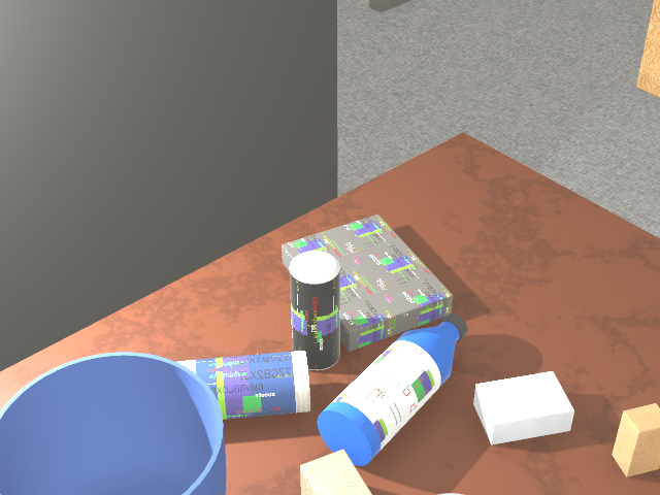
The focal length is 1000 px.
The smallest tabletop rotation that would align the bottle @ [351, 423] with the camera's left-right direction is 52°.
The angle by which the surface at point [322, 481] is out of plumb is 90°.
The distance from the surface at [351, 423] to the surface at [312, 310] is 137 mm.
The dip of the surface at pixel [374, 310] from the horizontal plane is 0°.
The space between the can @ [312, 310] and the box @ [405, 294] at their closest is 8 mm.
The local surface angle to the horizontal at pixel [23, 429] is 88°.
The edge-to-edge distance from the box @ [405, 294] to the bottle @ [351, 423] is 34 mm.
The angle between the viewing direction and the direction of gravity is 51°.
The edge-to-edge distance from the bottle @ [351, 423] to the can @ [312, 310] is 54 mm.
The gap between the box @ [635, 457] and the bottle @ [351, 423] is 178 mm.
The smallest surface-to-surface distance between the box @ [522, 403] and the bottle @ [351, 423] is 30 mm.
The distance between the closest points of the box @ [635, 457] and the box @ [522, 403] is 48 mm.
